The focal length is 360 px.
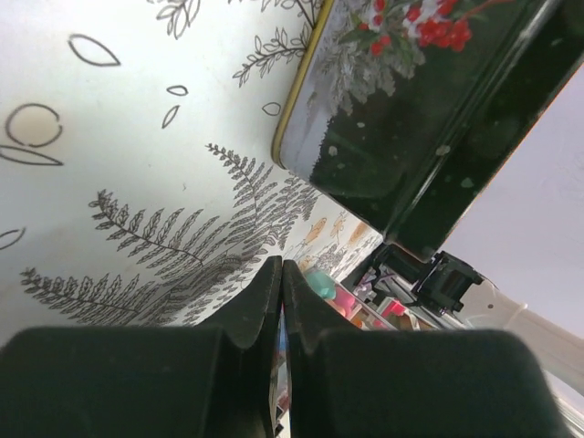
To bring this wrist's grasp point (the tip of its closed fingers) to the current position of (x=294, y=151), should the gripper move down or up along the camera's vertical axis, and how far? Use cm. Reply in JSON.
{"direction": "up", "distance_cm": 3.9}

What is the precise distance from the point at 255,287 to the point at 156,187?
4.2 cm

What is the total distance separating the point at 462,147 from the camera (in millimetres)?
80

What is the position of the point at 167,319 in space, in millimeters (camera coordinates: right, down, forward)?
(-41, 34, 125)

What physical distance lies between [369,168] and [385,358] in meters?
0.069

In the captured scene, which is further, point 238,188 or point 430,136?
point 238,188

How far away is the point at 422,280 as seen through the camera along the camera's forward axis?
0.545 metres

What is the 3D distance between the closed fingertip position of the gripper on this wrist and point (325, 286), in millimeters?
96

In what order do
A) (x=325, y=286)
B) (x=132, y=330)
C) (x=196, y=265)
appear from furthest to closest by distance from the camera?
(x=325, y=286) > (x=196, y=265) > (x=132, y=330)

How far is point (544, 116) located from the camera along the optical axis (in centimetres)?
62.6

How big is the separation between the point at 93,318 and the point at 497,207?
31.40 inches

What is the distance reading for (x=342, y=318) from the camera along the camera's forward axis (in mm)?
86

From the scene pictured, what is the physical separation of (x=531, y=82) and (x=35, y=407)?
0.300 ft

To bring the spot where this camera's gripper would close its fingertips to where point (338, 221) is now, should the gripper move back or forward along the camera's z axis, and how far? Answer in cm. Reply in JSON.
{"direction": "forward", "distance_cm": 8.2}

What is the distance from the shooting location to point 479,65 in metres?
0.073

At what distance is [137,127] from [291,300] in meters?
0.056

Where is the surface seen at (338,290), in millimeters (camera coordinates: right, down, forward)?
(37, 47, 245)

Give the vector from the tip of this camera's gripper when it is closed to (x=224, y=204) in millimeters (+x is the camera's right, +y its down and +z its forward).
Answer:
(-17, -23, -41)

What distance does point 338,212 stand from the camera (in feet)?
0.713

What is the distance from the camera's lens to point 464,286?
49.9cm

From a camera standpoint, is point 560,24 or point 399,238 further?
point 399,238

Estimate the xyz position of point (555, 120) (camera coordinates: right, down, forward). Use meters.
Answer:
(0.474, -0.178, 0.620)

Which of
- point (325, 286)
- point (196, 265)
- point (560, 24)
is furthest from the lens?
point (325, 286)

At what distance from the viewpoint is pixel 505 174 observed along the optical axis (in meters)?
0.694

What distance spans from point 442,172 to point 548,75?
1.06 inches

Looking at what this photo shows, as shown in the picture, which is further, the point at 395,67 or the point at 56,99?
the point at 395,67

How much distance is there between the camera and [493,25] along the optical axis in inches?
2.72
